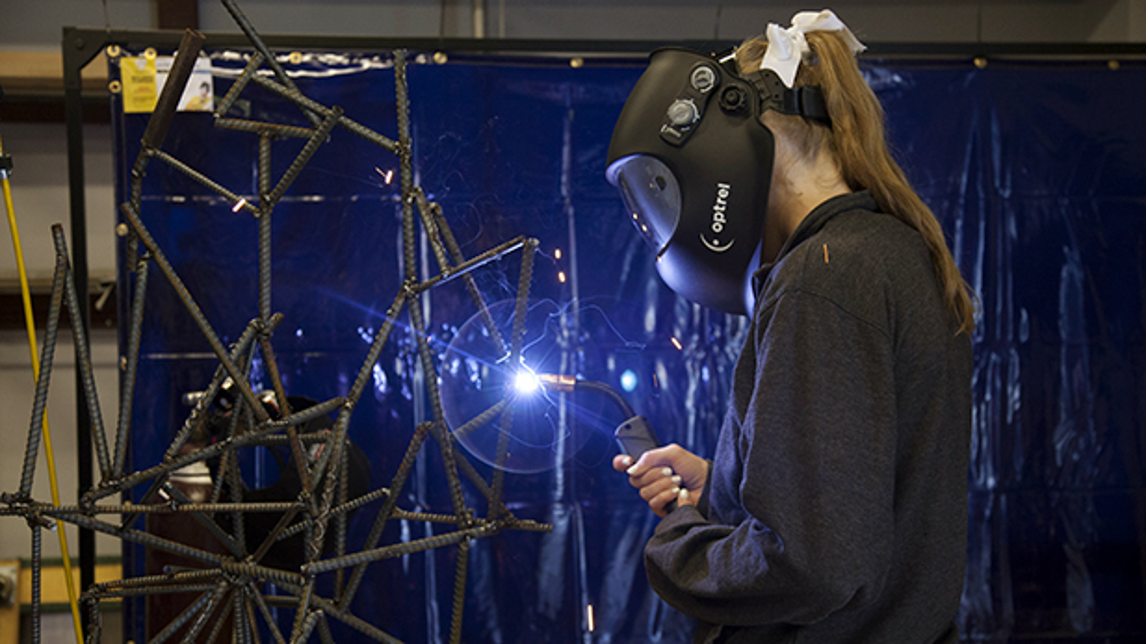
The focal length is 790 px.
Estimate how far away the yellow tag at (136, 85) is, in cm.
224.2
